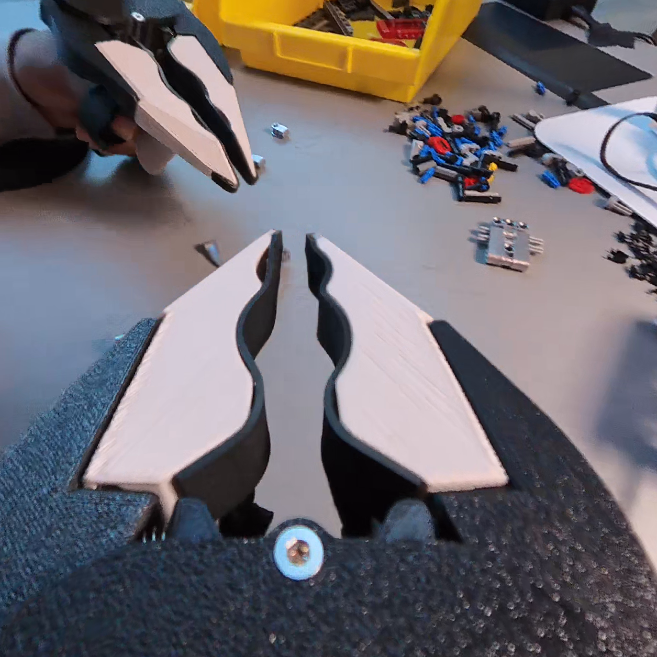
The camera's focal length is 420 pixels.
> How far away does the spot at column 335, row 111 sit from the point where this was shot?
~0.373 meters.
> What's the distance to the spot at column 44, row 80 from the camera position?
~0.233 meters.
> Are the camera and the spot at column 177, row 71 more than 0.1 meters apart? Yes or no?
Yes.
> How far is the spot at column 537, row 170 from me, looking through this camera?
~0.326 meters.
> Estimate the distance from the camera to the spot at column 430, row 282.
~0.259 meters.
> How far into the scene is the spot at column 350, row 411, counting from the camera?
~0.077 meters.
> How far off is the spot at column 430, row 282 from the spot at column 44, row 80?
~0.268 meters.
